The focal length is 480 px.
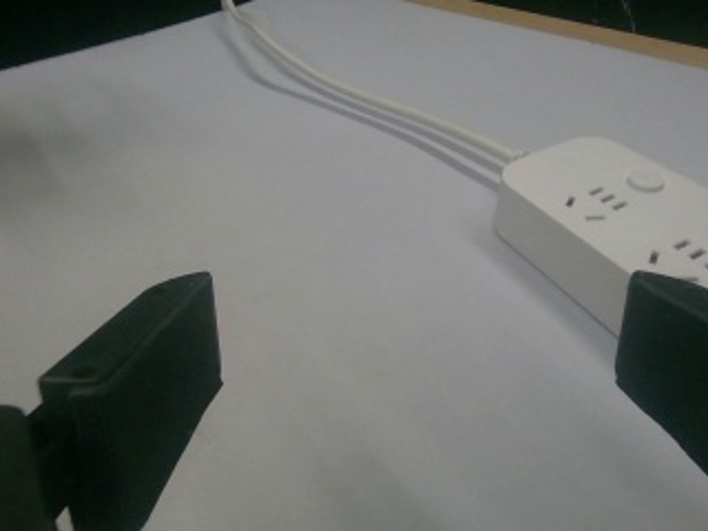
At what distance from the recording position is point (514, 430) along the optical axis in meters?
0.162

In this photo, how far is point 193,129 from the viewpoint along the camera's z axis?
35.1cm

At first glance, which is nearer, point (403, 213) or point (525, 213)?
point (525, 213)

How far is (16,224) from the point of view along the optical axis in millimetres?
280

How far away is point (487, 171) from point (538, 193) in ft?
0.245

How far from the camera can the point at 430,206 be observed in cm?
25.8

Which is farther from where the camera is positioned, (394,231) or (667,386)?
(394,231)

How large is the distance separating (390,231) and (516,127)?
132 millimetres

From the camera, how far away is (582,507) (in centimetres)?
14.2

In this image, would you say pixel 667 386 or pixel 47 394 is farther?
pixel 667 386

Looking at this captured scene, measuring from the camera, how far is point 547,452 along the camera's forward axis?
15.5 centimetres

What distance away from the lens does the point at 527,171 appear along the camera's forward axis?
0.719ft

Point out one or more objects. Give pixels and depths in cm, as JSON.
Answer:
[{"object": "strip", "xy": [671, 237], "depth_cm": 17.8}]

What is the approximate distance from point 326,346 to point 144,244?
125 mm

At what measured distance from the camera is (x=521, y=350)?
0.608ft

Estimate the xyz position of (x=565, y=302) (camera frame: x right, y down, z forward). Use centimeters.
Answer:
(8.9, 1.5, 20.0)

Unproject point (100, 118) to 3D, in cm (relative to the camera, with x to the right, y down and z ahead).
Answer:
(-19.8, -11.5, 37.9)

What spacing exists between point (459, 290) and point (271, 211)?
0.379 ft
